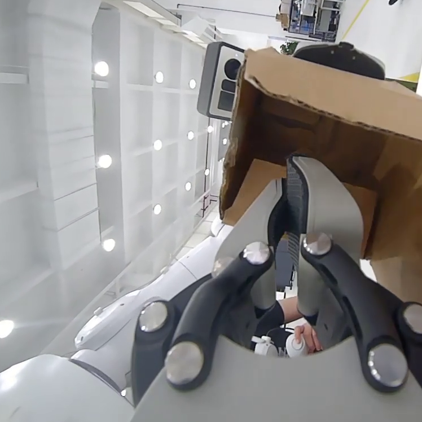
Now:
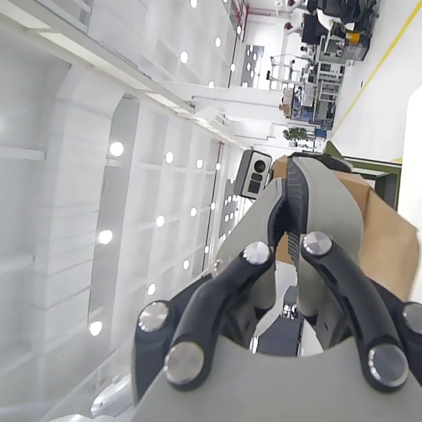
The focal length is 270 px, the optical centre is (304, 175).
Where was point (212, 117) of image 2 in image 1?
[202, 30]
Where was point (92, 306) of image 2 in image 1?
[103, 226]
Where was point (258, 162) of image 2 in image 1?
[229, 62]
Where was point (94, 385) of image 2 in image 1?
[114, 293]
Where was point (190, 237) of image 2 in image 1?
[190, 160]
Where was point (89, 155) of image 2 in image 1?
[73, 76]
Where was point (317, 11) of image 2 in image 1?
out of view
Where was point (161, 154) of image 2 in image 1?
[150, 73]
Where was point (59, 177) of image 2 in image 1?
[46, 101]
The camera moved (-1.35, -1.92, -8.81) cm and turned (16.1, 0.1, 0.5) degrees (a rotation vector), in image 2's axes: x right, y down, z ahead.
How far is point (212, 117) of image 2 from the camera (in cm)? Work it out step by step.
Match in image 1: (202, 30)
Lens distortion: too large to triangulate
Depth by eye ~ 458.4 cm
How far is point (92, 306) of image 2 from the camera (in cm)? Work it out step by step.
Match in image 1: (103, 226)
Lens distortion: too large to triangulate
Depth by eye ~ 398.9 cm
